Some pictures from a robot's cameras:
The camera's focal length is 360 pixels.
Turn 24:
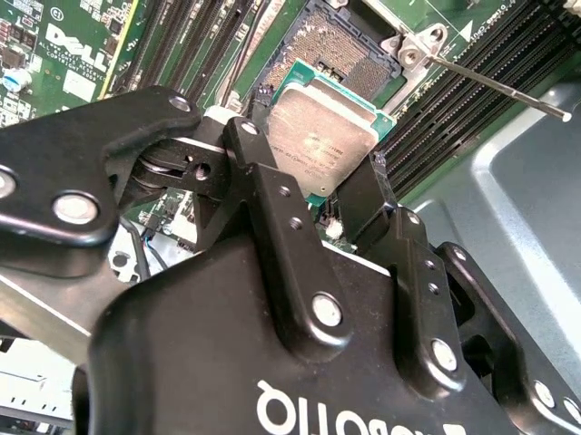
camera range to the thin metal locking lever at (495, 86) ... 12 cm
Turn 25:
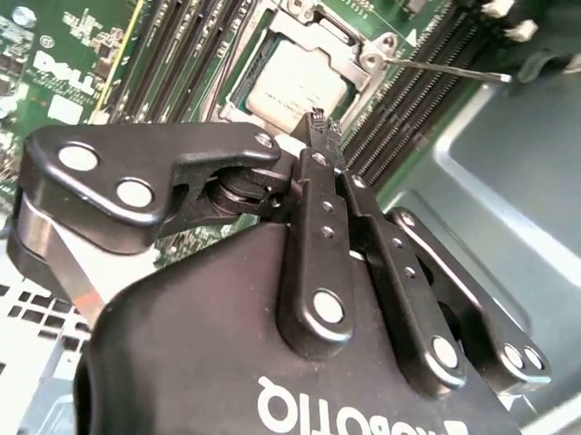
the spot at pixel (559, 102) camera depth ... 17 cm
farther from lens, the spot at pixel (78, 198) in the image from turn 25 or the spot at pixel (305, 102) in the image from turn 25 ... the spot at pixel (305, 102) in the image from turn 25
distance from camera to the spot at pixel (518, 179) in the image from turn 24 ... 17 cm
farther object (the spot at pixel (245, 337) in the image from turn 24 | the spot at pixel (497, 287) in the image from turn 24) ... the spot at pixel (497, 287) in the image from turn 24
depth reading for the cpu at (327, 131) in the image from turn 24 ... 14 cm
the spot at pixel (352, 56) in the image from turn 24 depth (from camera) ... 16 cm
